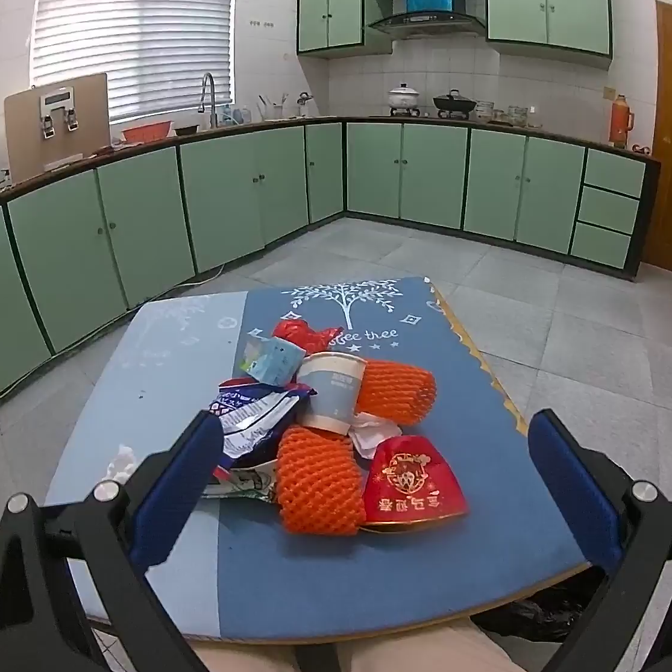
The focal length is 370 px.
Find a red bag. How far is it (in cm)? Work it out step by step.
Pixel: (305, 333)
Edge pixels: (274, 329), (330, 343)
Span in pixels = sqrt((330 - 274)^2 + (343 - 329)^2) = 58 px
Physical span ≈ 7.5 cm
Distance = focal length * physical span / span in pixels = 370 * 7.5 / 58 = 47.8 cm
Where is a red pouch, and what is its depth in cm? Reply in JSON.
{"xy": [412, 481], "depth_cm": 29.5}
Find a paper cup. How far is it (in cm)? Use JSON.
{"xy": [332, 391], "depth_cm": 34.1}
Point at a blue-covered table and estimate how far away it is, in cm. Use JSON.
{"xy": [405, 569], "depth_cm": 25.1}
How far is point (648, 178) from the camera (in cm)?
160.8
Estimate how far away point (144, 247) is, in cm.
146.9
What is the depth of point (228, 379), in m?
0.451
